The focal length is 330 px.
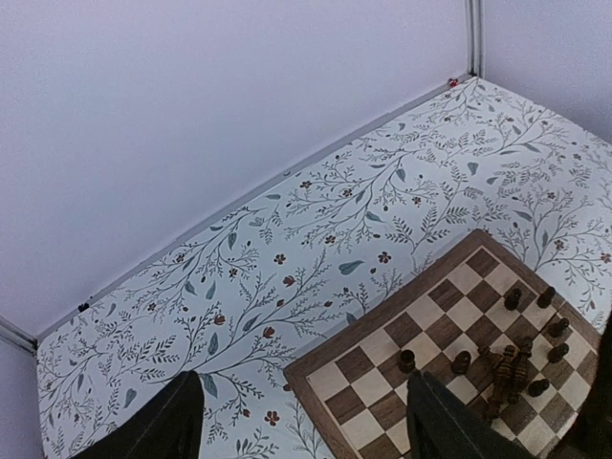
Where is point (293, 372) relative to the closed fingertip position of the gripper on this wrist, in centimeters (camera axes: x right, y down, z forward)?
(-1.1, 10.1, 22.2)

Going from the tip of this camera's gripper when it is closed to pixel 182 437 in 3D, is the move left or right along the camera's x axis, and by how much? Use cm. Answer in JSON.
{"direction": "left", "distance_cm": 3.6}

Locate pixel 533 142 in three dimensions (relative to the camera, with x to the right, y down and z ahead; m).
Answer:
(0.402, -0.145, 0.461)

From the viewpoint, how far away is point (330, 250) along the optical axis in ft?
1.429

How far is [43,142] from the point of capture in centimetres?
34.7

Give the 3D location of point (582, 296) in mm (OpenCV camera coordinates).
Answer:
(335, 86, 285)

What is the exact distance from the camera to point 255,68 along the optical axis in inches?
17.96

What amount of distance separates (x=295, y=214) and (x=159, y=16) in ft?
1.148

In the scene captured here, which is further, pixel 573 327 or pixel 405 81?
pixel 405 81

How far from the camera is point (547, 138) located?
18.01 inches

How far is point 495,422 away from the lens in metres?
0.225

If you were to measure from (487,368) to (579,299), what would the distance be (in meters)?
0.161

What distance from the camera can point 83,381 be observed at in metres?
0.389

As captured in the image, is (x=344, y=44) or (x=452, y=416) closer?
(x=452, y=416)

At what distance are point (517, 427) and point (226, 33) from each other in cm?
58.2

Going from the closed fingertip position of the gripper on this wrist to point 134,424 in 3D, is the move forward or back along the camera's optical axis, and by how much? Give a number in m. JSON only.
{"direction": "back", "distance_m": 0.033}

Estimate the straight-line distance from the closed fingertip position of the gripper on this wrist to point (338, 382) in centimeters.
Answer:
23.1

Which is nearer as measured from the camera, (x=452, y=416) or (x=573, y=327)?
(x=452, y=416)

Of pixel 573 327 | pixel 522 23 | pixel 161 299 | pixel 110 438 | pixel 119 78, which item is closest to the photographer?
pixel 110 438

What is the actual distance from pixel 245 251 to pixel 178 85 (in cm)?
26.3

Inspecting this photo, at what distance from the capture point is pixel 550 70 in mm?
495

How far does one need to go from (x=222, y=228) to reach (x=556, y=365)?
1.624 ft

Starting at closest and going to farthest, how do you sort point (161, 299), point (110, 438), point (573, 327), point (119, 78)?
point (110, 438)
point (573, 327)
point (119, 78)
point (161, 299)

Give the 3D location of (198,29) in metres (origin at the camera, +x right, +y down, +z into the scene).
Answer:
(-0.144, -0.270, 0.379)

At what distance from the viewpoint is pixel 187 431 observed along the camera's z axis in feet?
0.263

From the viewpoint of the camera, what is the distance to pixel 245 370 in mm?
355

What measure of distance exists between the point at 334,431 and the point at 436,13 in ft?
2.415
